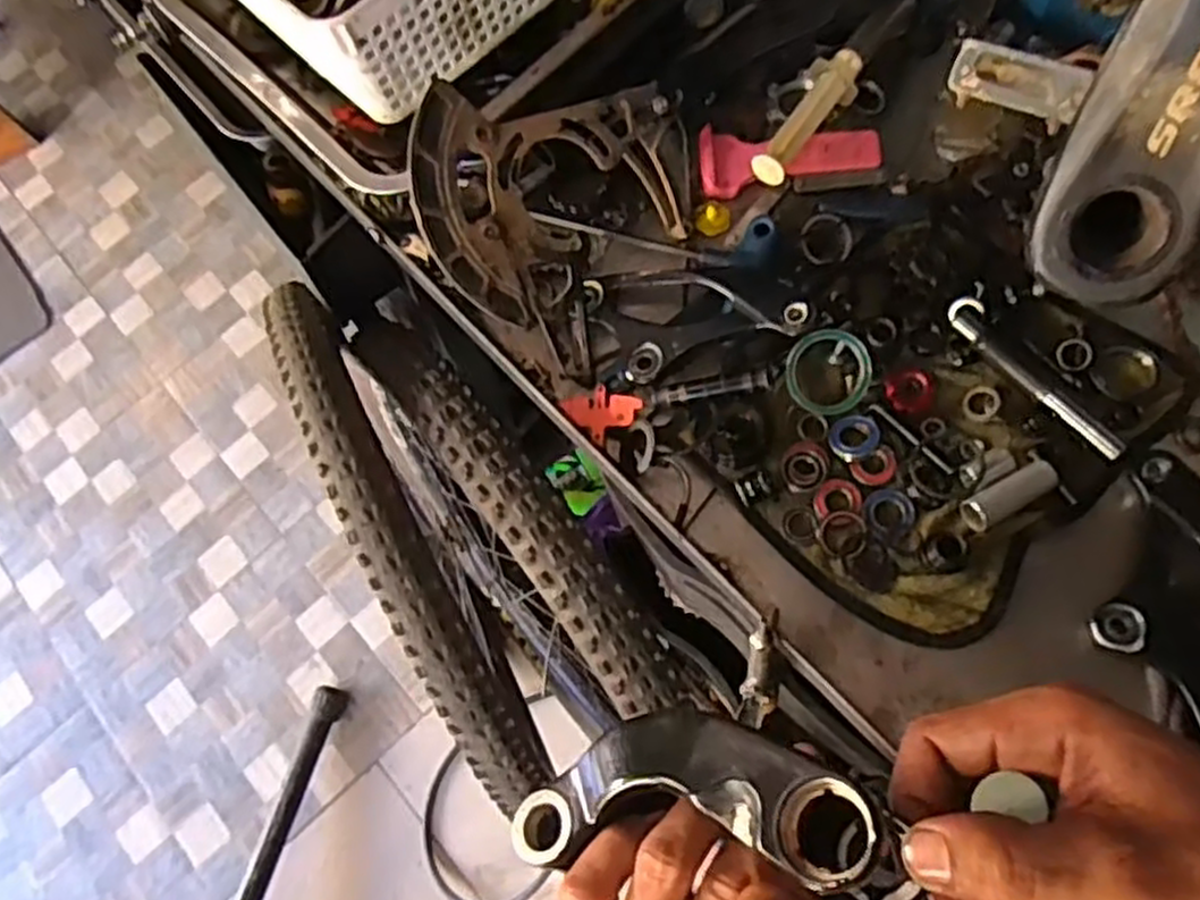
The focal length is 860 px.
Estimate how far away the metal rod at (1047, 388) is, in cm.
52.1
